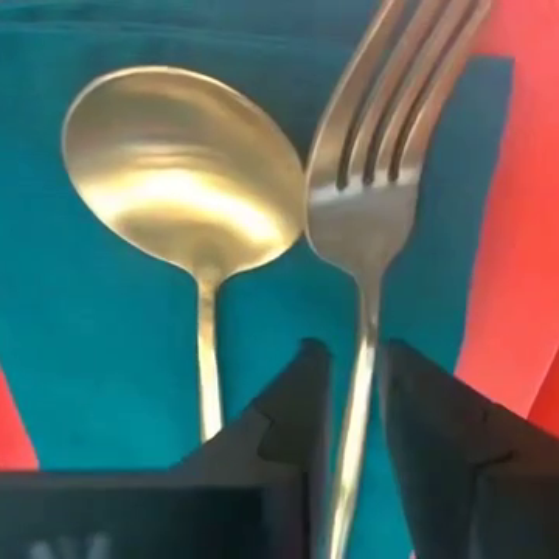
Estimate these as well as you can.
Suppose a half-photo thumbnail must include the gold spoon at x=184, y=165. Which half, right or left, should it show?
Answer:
left
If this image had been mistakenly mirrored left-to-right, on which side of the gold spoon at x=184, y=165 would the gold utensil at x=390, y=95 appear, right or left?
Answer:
left
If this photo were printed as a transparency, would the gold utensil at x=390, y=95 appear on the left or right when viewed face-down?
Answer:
left
